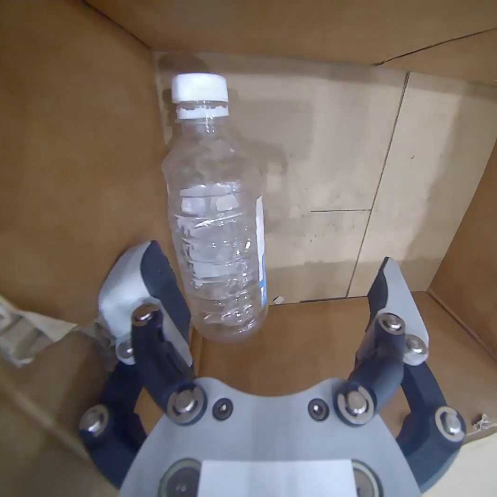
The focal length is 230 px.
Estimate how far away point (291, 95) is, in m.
0.155
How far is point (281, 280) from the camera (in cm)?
23.8
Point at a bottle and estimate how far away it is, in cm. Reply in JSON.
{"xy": [212, 181], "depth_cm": 13.0}
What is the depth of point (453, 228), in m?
0.239
